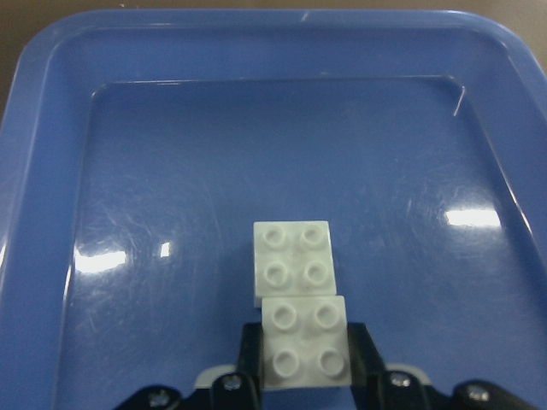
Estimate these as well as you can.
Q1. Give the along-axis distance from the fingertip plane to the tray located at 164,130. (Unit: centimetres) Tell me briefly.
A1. Still 5.8 centimetres.

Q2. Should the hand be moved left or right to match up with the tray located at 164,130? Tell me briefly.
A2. Left, that's it.

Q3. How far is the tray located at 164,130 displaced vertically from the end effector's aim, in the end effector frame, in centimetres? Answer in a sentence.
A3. Offset is 9.3 centimetres up.

